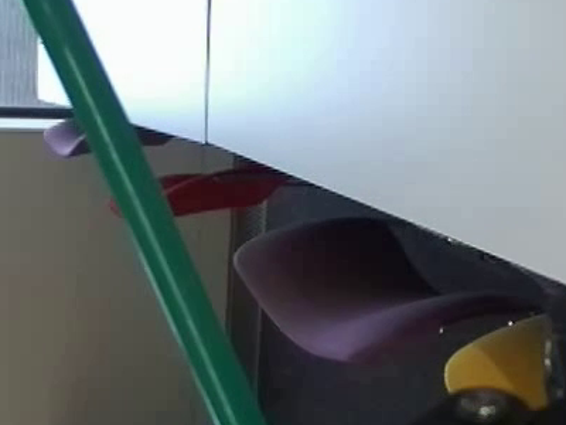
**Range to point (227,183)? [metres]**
1.983 metres

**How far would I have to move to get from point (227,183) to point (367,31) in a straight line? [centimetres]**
86.0 centimetres

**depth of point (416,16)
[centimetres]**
105.9 centimetres

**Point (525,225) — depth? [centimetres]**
89.2 centimetres

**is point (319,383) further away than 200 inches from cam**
No

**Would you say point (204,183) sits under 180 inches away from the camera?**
Yes

